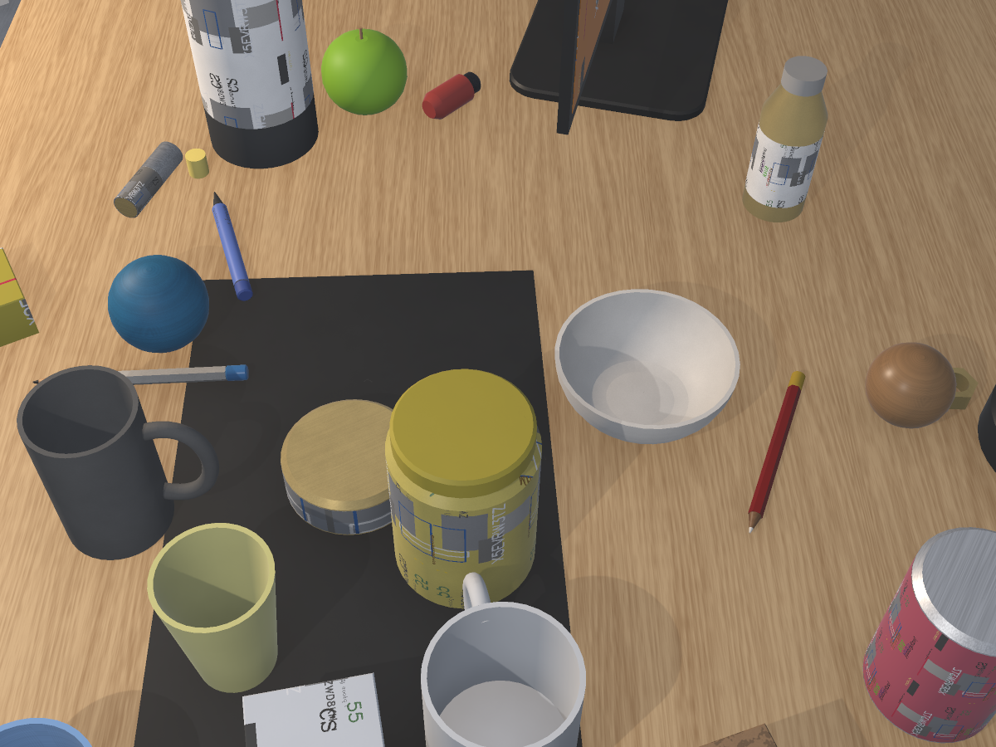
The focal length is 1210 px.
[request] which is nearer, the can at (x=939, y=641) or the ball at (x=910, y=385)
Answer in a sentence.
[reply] Of the can at (x=939, y=641) and the ball at (x=910, y=385), the lower depth value goes to the can.
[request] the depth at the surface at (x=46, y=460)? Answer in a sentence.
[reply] The depth of the surface at (x=46, y=460) is 65.4 cm.
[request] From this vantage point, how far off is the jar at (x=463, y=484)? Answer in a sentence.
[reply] Seen from the camera, the jar at (x=463, y=484) lies at a depth of 61.4 cm.
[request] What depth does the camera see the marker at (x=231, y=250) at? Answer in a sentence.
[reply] Along the camera's viewing axis, the marker at (x=231, y=250) is 88.6 cm out.
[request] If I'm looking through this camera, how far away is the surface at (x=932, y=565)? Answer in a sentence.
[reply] Looking through the camera, the surface at (x=932, y=565) is about 61.0 cm away.
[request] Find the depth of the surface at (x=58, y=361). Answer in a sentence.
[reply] The camera depth at the surface at (x=58, y=361) is 83.4 cm.
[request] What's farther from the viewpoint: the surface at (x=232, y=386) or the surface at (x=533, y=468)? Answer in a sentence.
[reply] Ranking the surface at (x=232, y=386) and the surface at (x=533, y=468) by depth, the farther comes out as the surface at (x=232, y=386).
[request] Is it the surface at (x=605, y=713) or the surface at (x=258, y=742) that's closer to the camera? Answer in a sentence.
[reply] Comparing how far the surface at (x=605, y=713) and the surface at (x=258, y=742) are from the camera, the nearer is the surface at (x=258, y=742).
